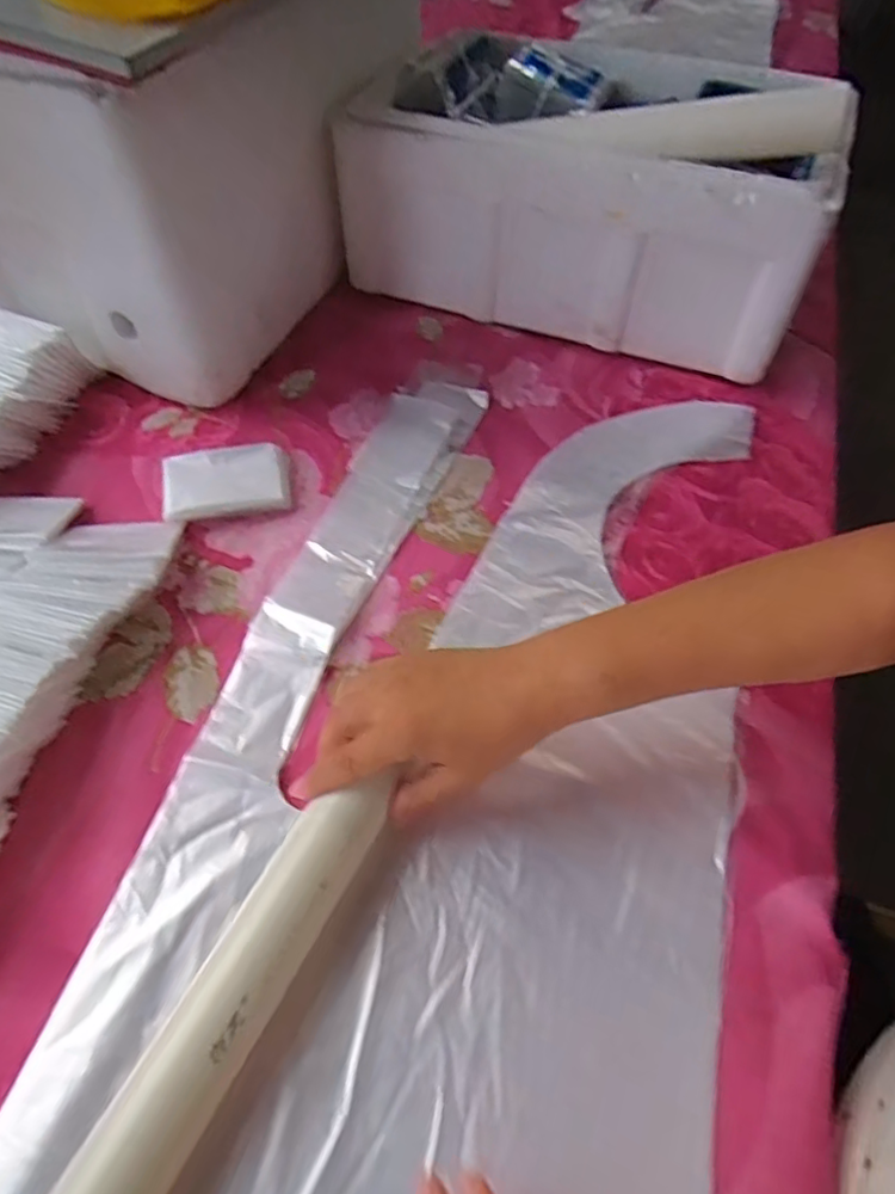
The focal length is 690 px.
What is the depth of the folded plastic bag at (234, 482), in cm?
52.4
